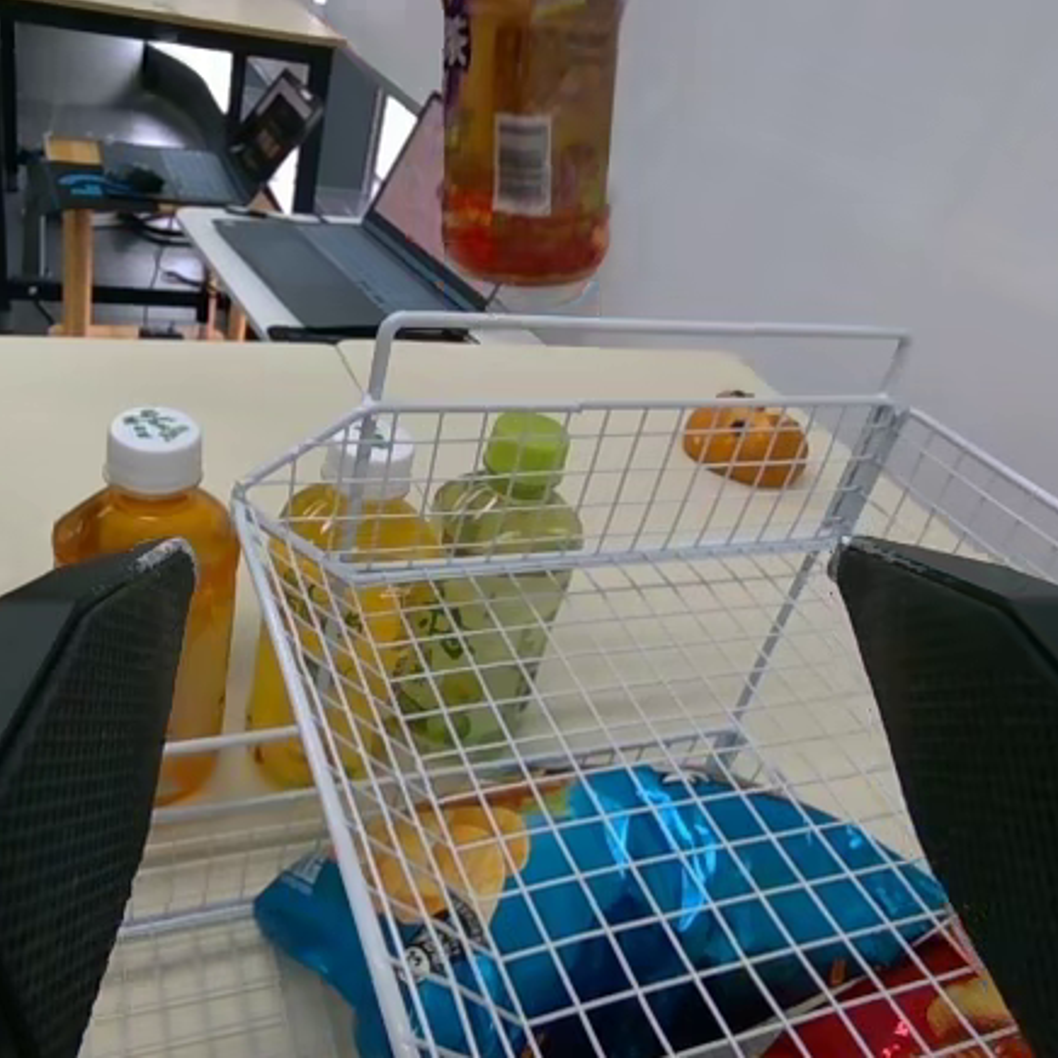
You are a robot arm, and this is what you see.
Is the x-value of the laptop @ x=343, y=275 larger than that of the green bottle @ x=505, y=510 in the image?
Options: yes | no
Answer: no
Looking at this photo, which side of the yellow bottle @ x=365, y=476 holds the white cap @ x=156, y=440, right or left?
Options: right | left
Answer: left
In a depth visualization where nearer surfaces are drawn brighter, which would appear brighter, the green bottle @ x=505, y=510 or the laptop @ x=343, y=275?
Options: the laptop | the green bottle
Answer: the green bottle
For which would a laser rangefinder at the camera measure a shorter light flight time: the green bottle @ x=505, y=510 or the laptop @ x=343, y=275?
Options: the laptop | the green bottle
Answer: the green bottle
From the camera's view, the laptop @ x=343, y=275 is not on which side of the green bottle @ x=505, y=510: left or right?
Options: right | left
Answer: right
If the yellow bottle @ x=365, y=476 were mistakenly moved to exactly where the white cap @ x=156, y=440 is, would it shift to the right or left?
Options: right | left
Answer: left
